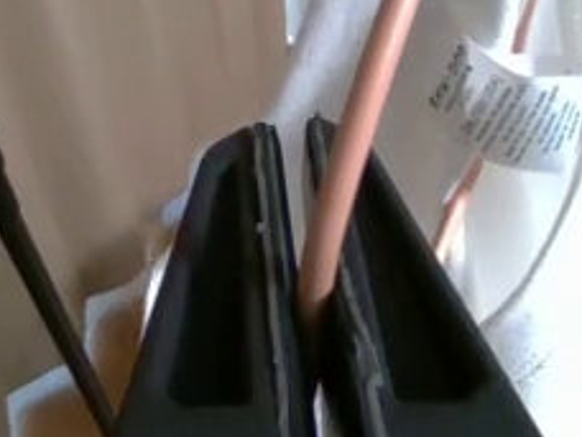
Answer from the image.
Measured from the camera, pixel (21,141) is 103cm away.
Relative to the camera, pixel (54,85) sits at a depth of 104cm.
The straight-line distance between pixel (34,379) and pixel (88,297) is 15cm.
The distance between the camera and pixel (88,297) comes out to 132cm.
Between pixel (105,249) and pixel (44,134), the one lying at greater depth is pixel (105,249).
From pixel (21,141) to pixel (85,208) it is 20cm.
From the lens, pixel (85,208) is about 121cm away.
The distance between the lens and pixel (34,379) is 129cm.
